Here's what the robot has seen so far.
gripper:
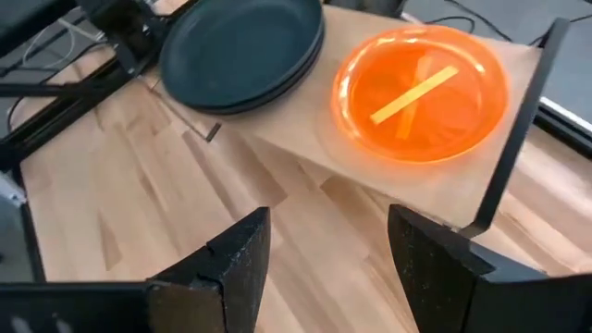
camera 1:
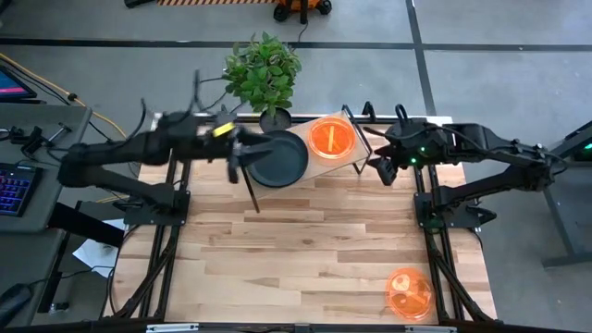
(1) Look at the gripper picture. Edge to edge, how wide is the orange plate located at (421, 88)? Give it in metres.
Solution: 0.159
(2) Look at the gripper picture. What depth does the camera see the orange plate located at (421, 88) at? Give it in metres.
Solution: 0.297
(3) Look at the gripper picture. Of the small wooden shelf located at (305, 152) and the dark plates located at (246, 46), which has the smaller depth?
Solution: small wooden shelf
